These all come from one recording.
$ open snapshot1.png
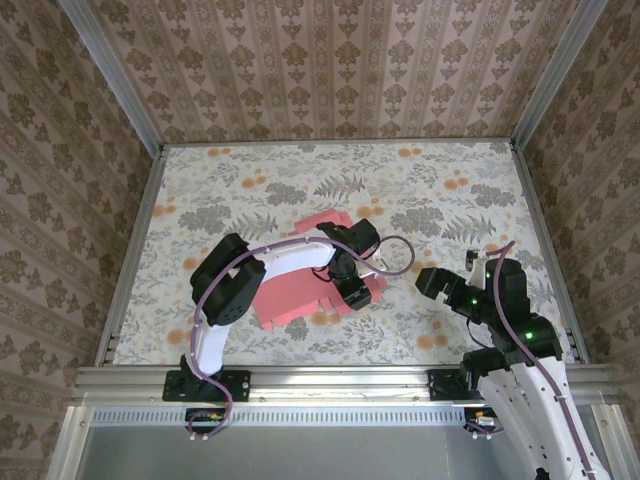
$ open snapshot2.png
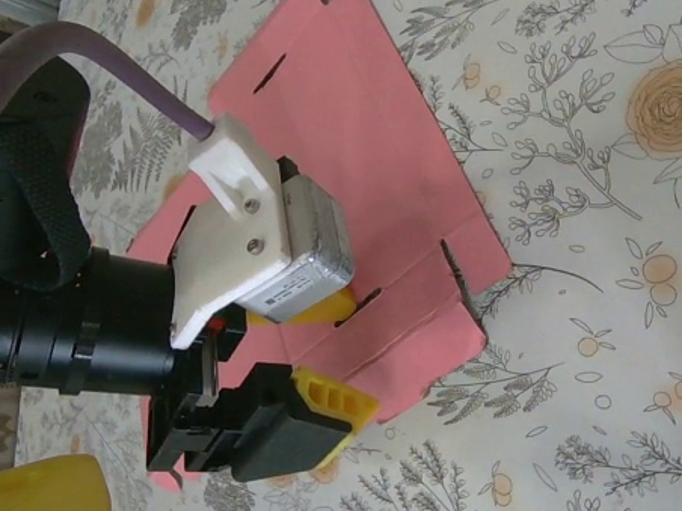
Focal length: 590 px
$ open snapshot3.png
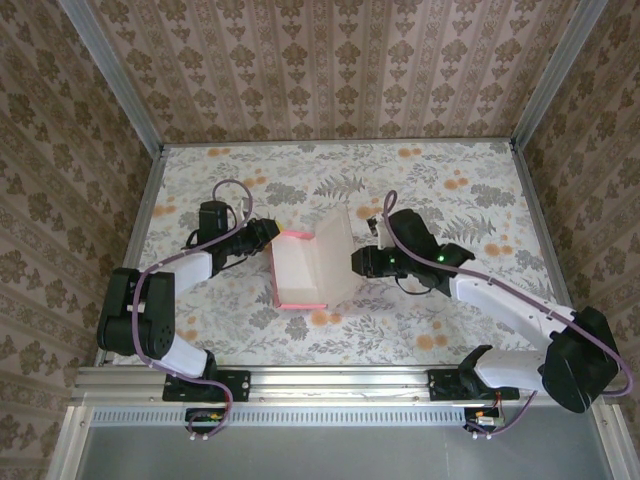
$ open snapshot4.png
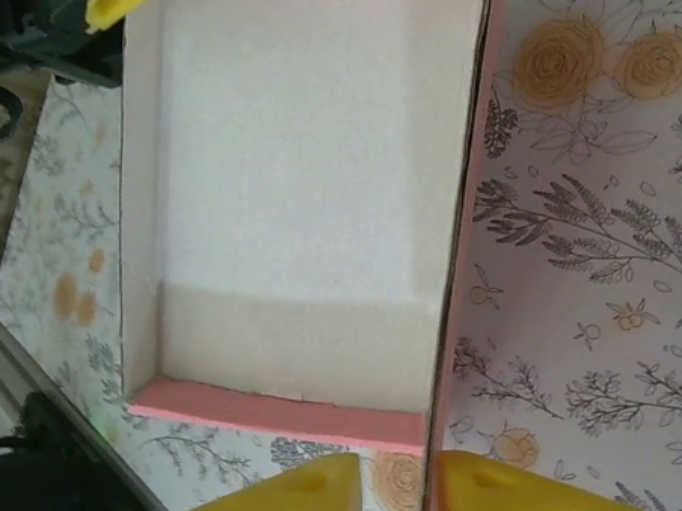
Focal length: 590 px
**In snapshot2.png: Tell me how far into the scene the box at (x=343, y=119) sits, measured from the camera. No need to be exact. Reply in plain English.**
Its depth is about 14 inches.

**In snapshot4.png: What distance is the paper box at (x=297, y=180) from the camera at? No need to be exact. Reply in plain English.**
The depth is 9 inches.

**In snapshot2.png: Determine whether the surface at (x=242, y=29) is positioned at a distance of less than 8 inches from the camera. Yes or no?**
No

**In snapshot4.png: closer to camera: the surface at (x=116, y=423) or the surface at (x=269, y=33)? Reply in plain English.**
The surface at (x=269, y=33), I think.

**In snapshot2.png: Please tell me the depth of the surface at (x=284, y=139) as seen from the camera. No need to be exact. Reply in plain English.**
Depth: 16 inches.

